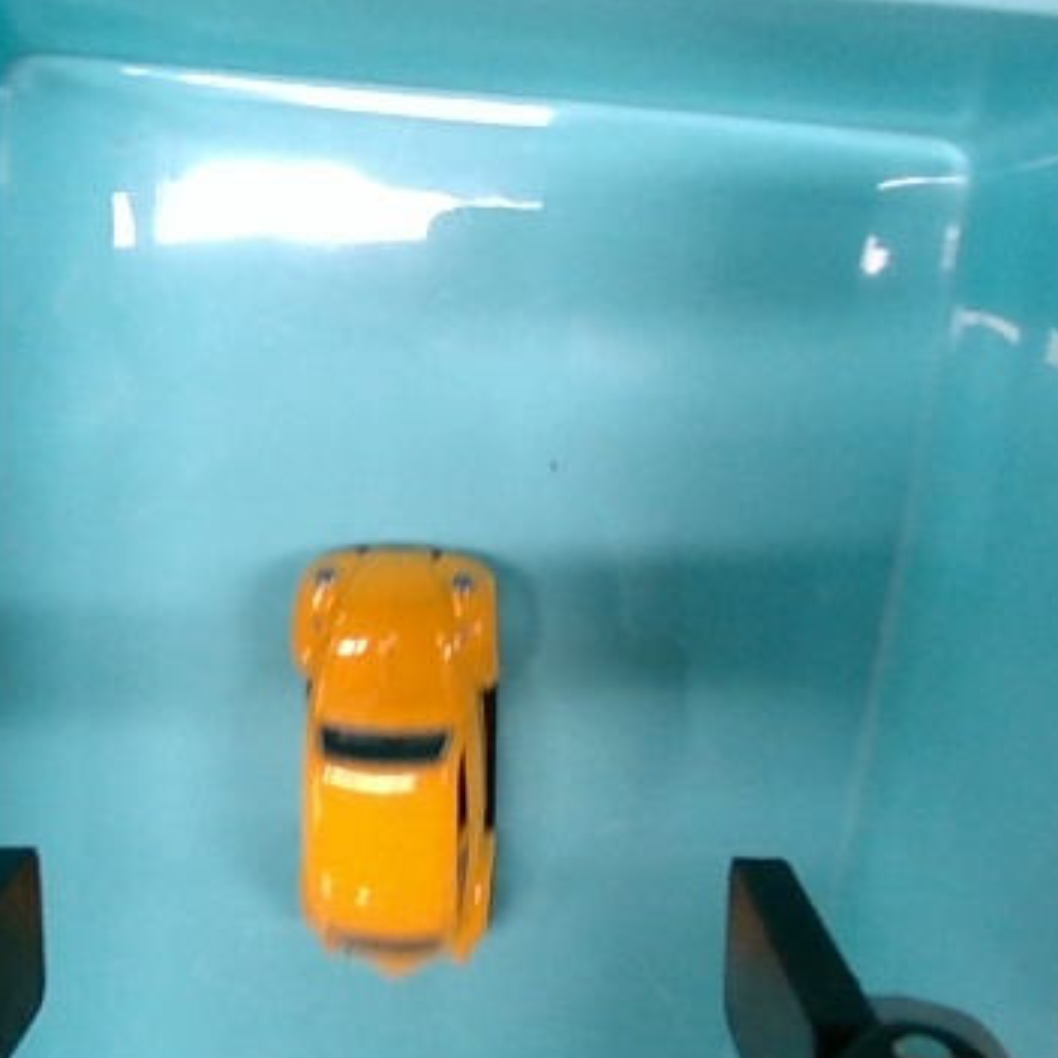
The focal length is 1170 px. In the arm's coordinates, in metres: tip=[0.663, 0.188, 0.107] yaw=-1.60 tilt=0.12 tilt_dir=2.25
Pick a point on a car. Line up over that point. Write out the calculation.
Car: at (395, 623)
Spot straight below the gripper: (452, 696)
Gap right in the picture ≈ -0.012 m
Gap up in the picture ≈ 0.016 m
Picture right, in the arm's axes = (cos(yaw), sin(yaw)) = (cos(-1.60), sin(-1.60)) = (-0.029, -1.000)
Picture up, in the arm's axes = (-sin(yaw), cos(yaw)) = (1.000, -0.029)
Move = gap right * picture right + gap up * picture up = -0.012 * (-0.029, -1.000) + 0.016 * (1.000, -0.029) = (0.016, 0.012) m
Goal = tip + move = (0.663, 0.188) + (0.016, 0.012) = (0.679, 0.200) m
Length of the move = sqrt(0.016^2 + 0.012^2) = 0.02000 m
Lined up before the move (within 0.02 m)? 0.02000 >= 0.02, so no
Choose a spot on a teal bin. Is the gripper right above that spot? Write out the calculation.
Teal bin: at (106, 262)
Spot straight below the gripper: (452, 696)
Gap right in the picture ≈ -0.080 m
Gap up in the picture ≈ 0.096 m
Picture right, in the arm's axes = (cos(yaw), sin(yaw)) = (cos(-1.60), sin(-1.60)) = (-0.029, -1.000)
Picture up, in the arm's axes = (-sin(yaw), cos(yaw)) = (1.000, -0.029)
Move = gap right * picture right + gap up * picture up = -0.080 * (-0.029, -1.000) + 0.096 * (1.000, -0.029) = (0.098, 0.077) m
Goal = tip + move = (0.663, 0.188) + (0.098, 0.077) = (0.761, 0.265) m
Length of the move = sqrt(0.098^2 + 0.077^2) = 0.125 m
Lined up (within 0.02 m)? 0.125 >= 0.02, so no
